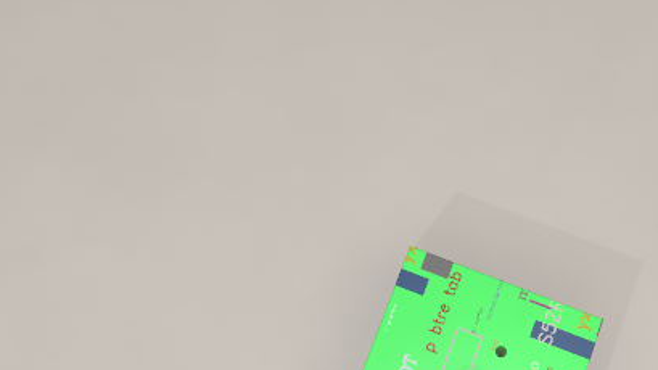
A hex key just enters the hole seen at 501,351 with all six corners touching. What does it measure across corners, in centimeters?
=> Around 0.5 cm
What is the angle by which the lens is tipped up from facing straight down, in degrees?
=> Around 15 deg
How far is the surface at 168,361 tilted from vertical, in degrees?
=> Around 90 deg
